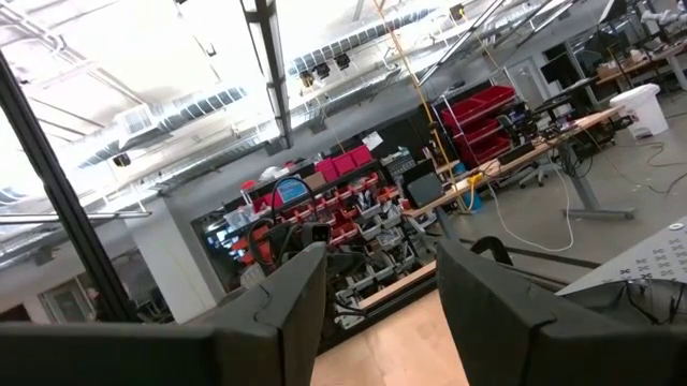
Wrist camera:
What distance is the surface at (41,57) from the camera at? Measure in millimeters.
approximately 2458 millimeters
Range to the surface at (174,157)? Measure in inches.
approximately 173.9 inches
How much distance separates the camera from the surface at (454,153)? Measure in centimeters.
approximately 480.4 centimeters
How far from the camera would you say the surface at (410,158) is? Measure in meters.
approximately 4.878 meters
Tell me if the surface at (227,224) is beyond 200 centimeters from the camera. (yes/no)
yes
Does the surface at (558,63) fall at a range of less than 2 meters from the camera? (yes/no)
no
